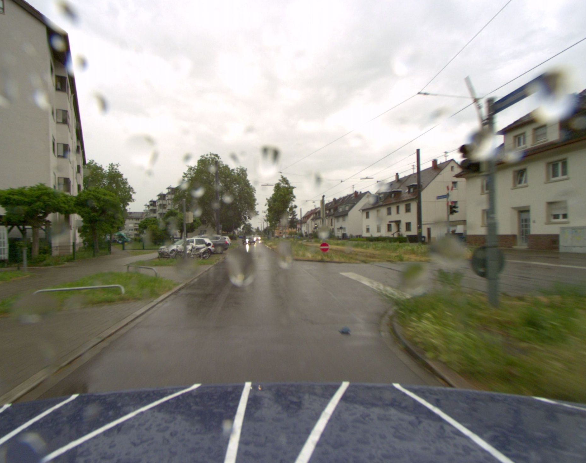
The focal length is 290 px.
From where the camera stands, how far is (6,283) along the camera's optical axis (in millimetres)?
8509

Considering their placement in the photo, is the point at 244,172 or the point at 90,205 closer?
the point at 90,205

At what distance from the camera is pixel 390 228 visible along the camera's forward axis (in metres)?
53.0

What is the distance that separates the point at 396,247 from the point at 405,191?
27529 millimetres

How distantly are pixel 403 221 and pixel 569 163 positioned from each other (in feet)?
86.5

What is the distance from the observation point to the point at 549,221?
22798mm

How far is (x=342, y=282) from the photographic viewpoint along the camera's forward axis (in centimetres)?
981

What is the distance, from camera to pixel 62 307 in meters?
5.73

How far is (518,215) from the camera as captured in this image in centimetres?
2531

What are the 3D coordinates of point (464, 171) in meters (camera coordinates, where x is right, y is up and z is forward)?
(2.92, 1.04, 5.66)

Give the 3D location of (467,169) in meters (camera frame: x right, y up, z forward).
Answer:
(2.96, 1.08, 5.62)

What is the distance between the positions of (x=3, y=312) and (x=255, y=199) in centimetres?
6561

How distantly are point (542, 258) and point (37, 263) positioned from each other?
31.8 meters

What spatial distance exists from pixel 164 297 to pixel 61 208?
1054 centimetres

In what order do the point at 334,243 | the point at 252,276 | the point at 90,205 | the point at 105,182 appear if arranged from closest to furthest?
1. the point at 252,276
2. the point at 90,205
3. the point at 334,243
4. the point at 105,182

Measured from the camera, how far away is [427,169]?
1967 inches

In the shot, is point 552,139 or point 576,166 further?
point 552,139

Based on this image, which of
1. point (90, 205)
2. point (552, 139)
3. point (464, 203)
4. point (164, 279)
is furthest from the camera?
point (464, 203)

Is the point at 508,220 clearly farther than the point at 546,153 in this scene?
Yes

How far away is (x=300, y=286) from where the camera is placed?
929cm

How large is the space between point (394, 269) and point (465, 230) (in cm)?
2435

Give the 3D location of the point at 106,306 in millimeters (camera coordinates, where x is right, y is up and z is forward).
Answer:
(-4338, -1725, 6020)

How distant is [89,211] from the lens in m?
18.0
